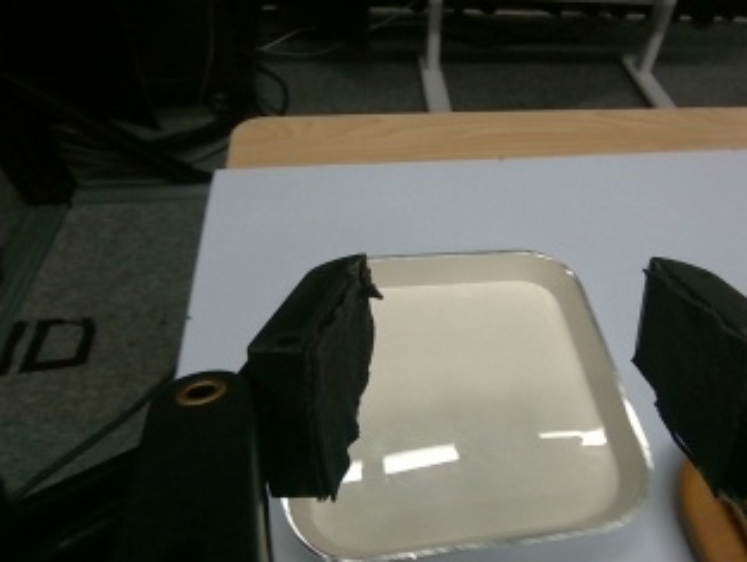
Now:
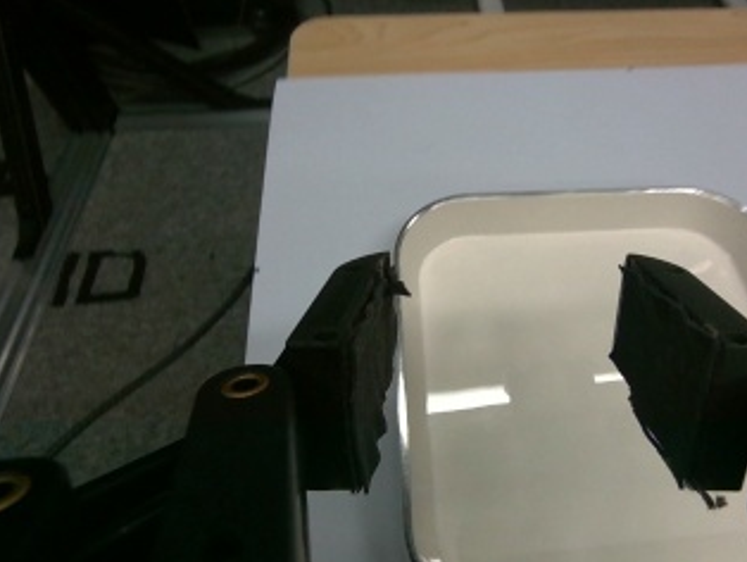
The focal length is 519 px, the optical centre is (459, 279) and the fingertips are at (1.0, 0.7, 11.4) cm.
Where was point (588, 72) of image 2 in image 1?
[469, 162]
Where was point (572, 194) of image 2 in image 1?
[440, 256]
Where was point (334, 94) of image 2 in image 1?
[262, 181]
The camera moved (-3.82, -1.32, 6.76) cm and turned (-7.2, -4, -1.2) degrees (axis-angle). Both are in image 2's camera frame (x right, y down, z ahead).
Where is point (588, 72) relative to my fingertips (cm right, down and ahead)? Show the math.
Match in image 1: (469, 162)
Lens distortion: small
Corrected for the turn = (469, 162) rotated by (7.2, 4, 1.2) degrees = (510, 91)
Shift in x = 510 - 588 = -78 px
Pixels from centre = 510 - 459 = 51 px
Depth = (focal length · move right - pixels from centre · move ahead) / shift = (519 · (-3.82) - 51 · 6.76) / (-78) = (-1982.58 - 344.76) / (-78) = -2327.34 / (-78) = 29.8 cm
Right of the camera = (x - centre x) · depth / focal length = (588 - 459) · 29.8 / 519 = 7.4 cm
Down from the camera = (y - centre y) · depth / focal length = (72 - 279) · 29.8 / 519 = -11.9 cm
From the fingertips = (right, down, depth) - fingertips = (7.4, -11.9, 29.8) - (1.0, 0.7, 11.4) = (6.4, -12.6, 18.4) cm
Is that point where the fingertips would close? no
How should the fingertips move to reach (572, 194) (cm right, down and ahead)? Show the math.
Match in image 1: (440, 256)
Lens distortion: small
Corrected for the turn = (440, 256) rotated by (7.2, 4, 1.2) degrees = (477, 190)
Shift in x = 477 - 572 = -95 px
Pixels from centre = 477 - 459 = 18 px
Depth = (focal length · move right - pixels from centre · move ahead) / shift = (519 · (-3.82) - 18 · 6.76) / (-95) = (-1982.58 - 121.68) / (-95) = -2104.26 / (-95) = 22.2 cm
Right of the camera = (x - centre x) · depth / focal length = (572 - 459) · 22.2 / 519 = 4.8 cm
Down from the camera = (y - centre y) · depth / focal length = (194 - 279) · 22.2 / 519 = -3.6 cm
From the fingertips = (right, down, depth) - fingertips = (4.8, -3.6, 22.2) - (1.0, 0.7, 11.4) = (3.8, -4.3, 10.8) cm
Is that point where the fingertips would close? no
